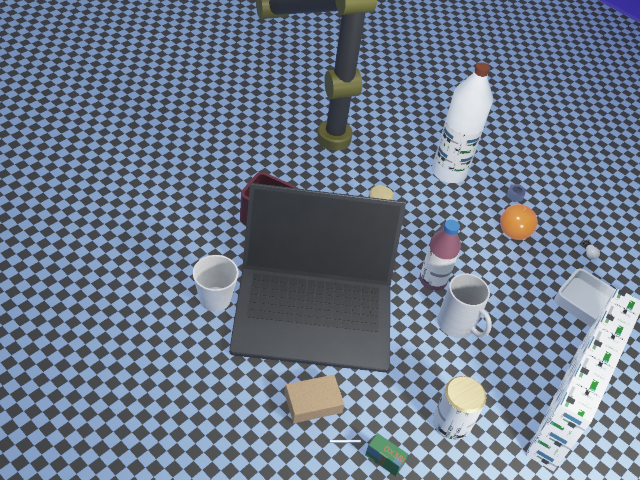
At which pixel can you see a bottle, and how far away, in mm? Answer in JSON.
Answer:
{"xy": [463, 126], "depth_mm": 1773}

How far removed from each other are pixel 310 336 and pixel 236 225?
0.33 metres

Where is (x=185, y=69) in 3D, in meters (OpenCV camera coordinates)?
(-0.353, -0.447, 2.078)

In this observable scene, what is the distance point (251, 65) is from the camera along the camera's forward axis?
6.952 ft

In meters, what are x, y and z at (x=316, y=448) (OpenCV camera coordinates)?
(-0.006, 0.373, 1.417)

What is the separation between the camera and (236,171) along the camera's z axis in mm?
1852

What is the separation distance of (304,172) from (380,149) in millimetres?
213

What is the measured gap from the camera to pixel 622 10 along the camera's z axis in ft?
8.17

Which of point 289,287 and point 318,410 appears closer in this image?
point 318,410

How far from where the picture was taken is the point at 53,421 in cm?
139.7

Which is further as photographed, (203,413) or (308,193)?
(308,193)

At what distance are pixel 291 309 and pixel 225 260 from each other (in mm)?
165

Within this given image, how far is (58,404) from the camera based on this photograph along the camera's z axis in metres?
1.42

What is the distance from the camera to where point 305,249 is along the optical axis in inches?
64.10

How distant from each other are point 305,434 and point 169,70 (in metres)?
1.08

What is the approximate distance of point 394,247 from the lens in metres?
1.62

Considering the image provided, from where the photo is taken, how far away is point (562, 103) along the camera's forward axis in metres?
2.16
